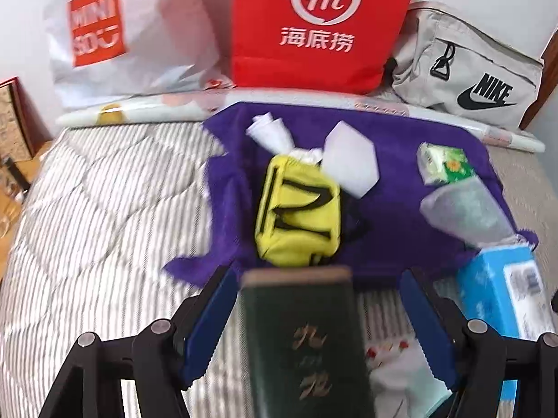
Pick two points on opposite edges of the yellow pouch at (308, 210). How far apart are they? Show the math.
Real size ≈ 7.6 cm
Edges: (257, 210), (341, 211)
Size in pixels = sqrt((341 - 257)^2 + (211 - 210)^2) = 84 px
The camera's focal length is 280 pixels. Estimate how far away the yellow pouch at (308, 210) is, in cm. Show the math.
Depth = focal length * real size / size in pixels = 280 * 7.6 / 84 = 25.3 cm
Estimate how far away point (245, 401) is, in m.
0.175
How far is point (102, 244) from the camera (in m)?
0.217
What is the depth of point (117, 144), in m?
0.285
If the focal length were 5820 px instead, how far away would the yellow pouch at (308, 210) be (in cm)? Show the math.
Depth = focal length * real size / size in pixels = 5820 * 7.6 / 84 = 526.6 cm
